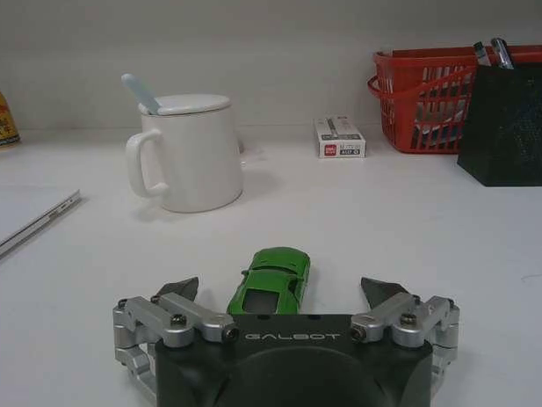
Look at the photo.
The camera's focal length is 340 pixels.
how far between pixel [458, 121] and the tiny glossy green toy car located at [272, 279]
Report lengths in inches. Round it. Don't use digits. thirteen inches
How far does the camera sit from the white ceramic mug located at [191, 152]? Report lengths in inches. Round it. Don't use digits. twelve inches
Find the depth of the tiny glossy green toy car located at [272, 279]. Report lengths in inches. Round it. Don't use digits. eight inches
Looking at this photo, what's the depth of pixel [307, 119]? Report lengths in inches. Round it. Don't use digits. twenty-four inches
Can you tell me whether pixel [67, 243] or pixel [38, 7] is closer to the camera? pixel [67, 243]
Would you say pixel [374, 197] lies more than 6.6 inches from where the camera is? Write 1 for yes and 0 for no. 1
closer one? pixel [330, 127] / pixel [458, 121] pixel [458, 121]
